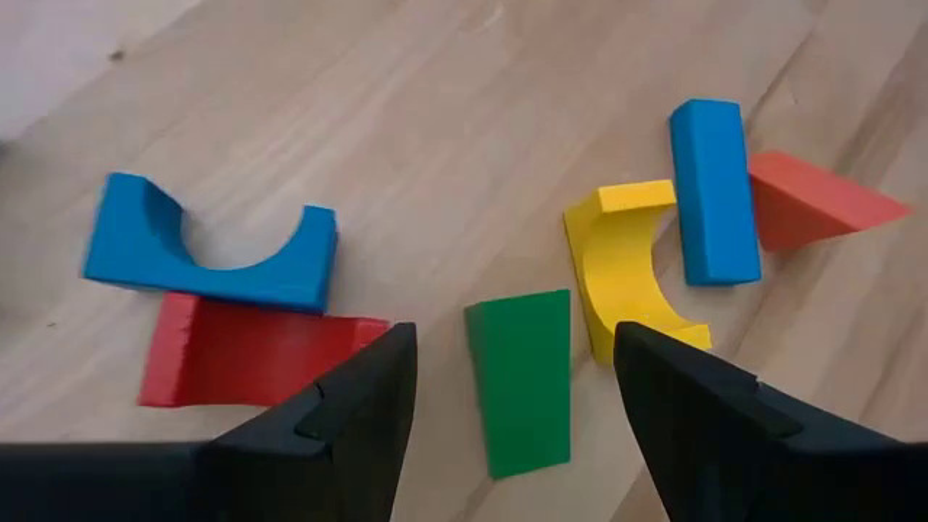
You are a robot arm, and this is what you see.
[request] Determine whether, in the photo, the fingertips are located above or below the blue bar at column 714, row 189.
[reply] Below
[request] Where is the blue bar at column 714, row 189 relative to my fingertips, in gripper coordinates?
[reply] Right by 88 millimeters; up by 21 millimeters; forward by 89 millimeters
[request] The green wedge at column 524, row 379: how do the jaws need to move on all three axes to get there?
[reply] Right by 8 millimeters; down by 33 millimeters; forward by 37 millimeters
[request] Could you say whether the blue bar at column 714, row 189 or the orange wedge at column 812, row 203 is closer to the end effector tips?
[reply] The blue bar
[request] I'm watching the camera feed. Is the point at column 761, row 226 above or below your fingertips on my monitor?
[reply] Above
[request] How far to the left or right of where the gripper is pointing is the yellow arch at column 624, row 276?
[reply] Right by 49 millimeters
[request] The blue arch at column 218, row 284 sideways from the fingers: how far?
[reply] Left by 77 millimeters
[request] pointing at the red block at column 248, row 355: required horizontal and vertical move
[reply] Left by 75 millimeters; down by 17 millimeters
